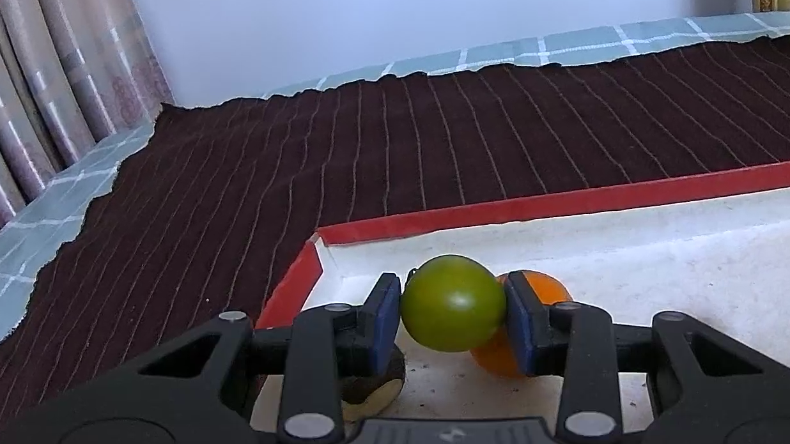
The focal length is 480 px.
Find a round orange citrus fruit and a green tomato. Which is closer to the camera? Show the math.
Round orange citrus fruit: at (496, 358), depth ≈ 17.0 cm
Green tomato: at (454, 303), depth ≈ 12.9 cm
Comparison: 12.9 < 17.0
Closer to the camera: green tomato
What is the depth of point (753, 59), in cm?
36.6
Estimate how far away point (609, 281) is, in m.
0.206
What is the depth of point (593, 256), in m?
0.221
